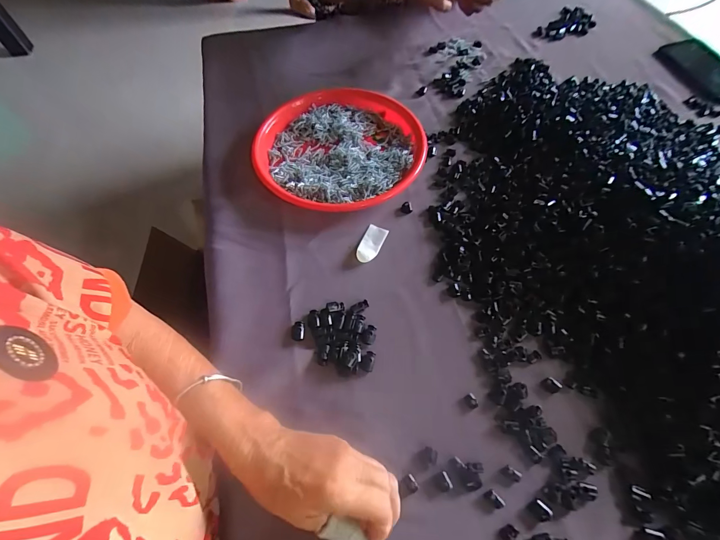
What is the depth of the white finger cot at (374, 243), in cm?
42.8
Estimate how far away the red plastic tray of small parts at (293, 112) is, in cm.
48.6
